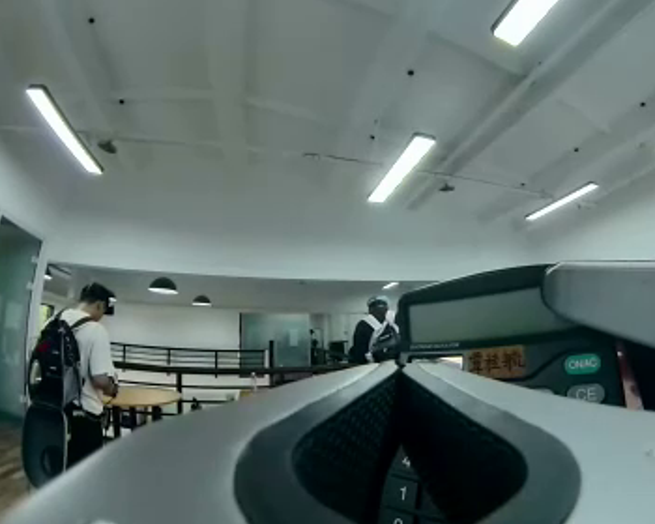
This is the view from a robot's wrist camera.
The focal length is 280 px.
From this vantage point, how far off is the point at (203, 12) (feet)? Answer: 5.6 ft
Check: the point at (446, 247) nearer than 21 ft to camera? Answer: yes
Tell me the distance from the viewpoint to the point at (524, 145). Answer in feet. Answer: 8.6 ft
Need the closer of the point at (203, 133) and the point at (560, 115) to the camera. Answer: the point at (560, 115)
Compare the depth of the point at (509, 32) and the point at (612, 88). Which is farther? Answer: the point at (612, 88)
